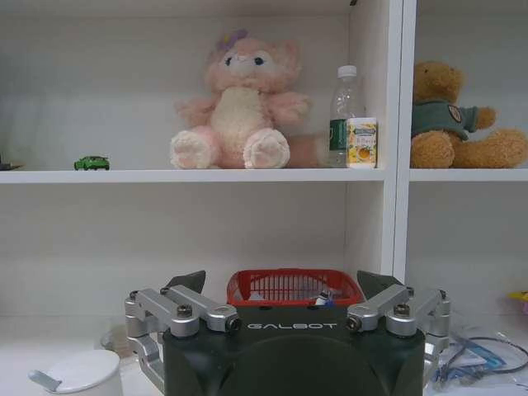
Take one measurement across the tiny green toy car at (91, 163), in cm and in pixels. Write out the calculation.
Physical span ≈ 6.3 cm
Edges: (74, 163), (109, 163)
Span in pixels = 109 − 74 = 35 px
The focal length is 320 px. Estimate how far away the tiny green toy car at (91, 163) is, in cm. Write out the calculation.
Depth = focal length × physical span / span in pixels = 320 × 6.3 / 35 = 57.6 cm
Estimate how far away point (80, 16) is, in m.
0.67
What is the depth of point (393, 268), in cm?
50.1
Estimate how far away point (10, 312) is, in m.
0.76
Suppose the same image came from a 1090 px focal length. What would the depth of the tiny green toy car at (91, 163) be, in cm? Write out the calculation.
Depth = focal length × physical span / span in pixels = 1090 × 6.3 / 35 = 196.2 cm
